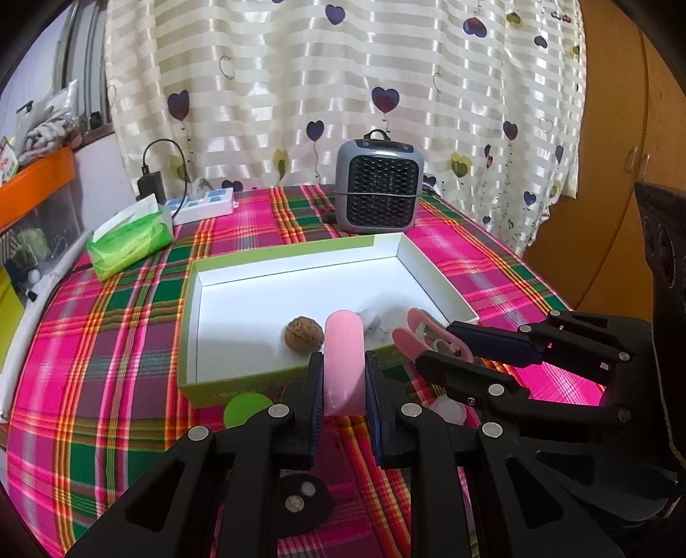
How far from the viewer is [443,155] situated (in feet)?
1.89

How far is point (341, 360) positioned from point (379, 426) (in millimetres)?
38

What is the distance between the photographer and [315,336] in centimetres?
19.8

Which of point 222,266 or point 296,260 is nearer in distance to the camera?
point 222,266

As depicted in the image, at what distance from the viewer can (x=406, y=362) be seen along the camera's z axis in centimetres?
20.8

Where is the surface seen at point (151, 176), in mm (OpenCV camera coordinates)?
(-326, -195, 330)

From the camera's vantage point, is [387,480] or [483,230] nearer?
[387,480]

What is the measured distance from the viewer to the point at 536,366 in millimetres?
207

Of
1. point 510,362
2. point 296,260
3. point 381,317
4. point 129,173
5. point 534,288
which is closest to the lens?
point 510,362

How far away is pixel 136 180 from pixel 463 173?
2.663 feet

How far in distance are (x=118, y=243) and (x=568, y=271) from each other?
1233 millimetres

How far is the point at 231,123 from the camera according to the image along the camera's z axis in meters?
0.39

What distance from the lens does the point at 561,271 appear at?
73.5 centimetres

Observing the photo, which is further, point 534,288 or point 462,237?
point 462,237

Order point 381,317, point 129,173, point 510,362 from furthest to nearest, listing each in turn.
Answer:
point 129,173
point 381,317
point 510,362

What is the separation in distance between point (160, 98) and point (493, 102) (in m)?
0.77

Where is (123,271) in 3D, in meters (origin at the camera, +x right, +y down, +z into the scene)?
(-0.303, -0.027, 0.271)

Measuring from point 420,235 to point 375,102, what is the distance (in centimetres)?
35.4

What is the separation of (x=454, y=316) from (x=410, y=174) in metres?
0.19

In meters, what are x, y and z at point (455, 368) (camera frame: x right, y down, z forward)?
(0.052, 0.035, 0.111)

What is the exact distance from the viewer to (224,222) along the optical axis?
0.38 m

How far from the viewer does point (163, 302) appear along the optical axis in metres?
0.24

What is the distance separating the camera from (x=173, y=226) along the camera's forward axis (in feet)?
1.23
